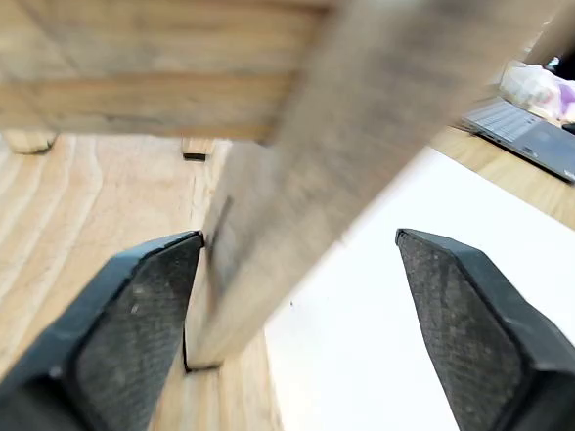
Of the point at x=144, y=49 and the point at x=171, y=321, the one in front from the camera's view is the point at x=144, y=49.
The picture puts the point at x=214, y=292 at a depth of 3.9 inches.
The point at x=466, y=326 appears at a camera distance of 2.4 inches.
